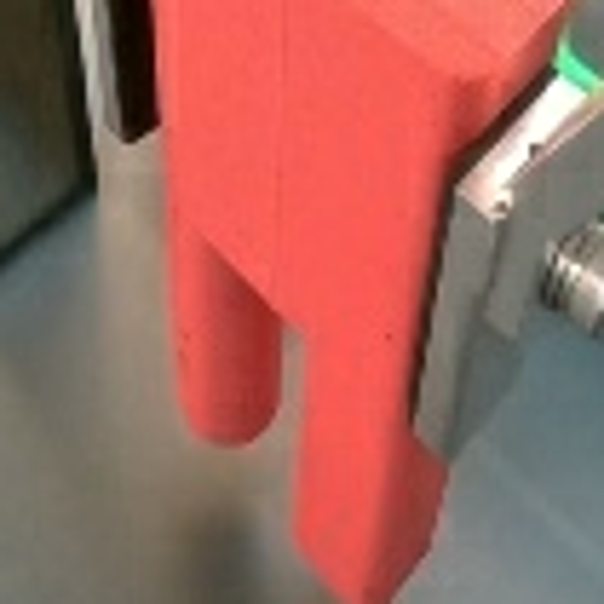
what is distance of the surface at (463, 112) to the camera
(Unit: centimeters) 10.9 centimeters.
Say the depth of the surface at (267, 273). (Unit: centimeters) 15.1 centimeters.
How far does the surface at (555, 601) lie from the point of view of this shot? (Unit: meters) 0.206 meters.
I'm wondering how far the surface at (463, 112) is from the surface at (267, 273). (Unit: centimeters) 5.0 centimeters.
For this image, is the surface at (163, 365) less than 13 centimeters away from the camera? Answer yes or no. No.
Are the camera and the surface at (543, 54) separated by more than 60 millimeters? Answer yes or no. Yes.
